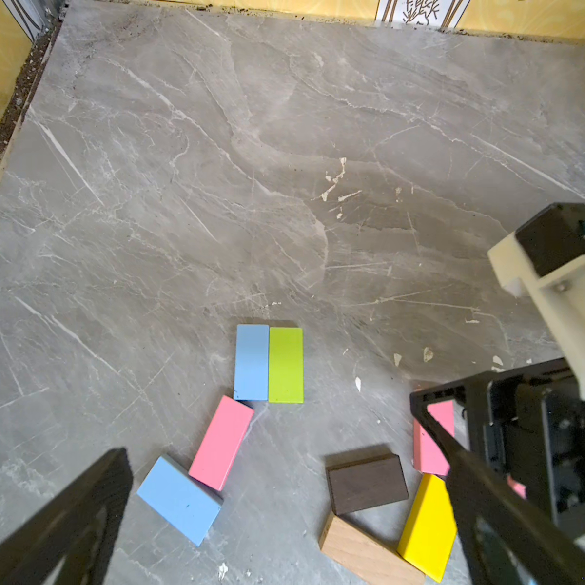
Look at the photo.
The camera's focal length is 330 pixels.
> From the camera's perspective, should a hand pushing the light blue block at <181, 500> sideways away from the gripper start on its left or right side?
right
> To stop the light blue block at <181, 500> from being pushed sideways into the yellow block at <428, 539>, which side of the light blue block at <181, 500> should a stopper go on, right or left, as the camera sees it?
right
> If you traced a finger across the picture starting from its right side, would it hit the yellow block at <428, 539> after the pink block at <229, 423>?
no
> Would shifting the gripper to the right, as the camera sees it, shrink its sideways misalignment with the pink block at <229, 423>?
no
